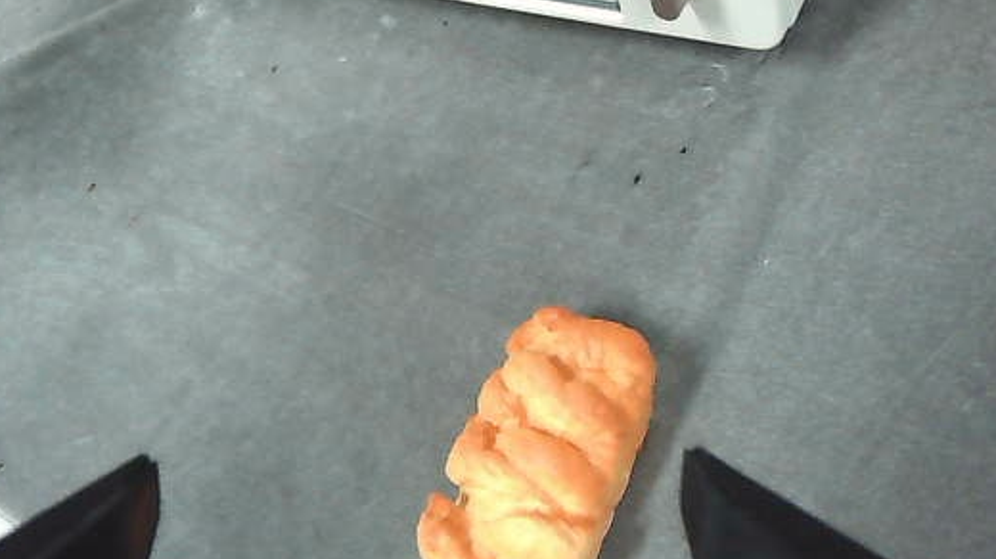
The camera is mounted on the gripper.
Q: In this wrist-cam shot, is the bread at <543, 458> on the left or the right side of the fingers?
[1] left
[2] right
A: 2
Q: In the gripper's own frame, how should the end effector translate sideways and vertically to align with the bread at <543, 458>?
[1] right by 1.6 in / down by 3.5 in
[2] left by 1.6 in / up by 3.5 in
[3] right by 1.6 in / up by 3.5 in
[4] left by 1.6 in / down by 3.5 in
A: 1
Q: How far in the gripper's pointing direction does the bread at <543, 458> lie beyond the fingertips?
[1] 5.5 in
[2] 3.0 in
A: 1
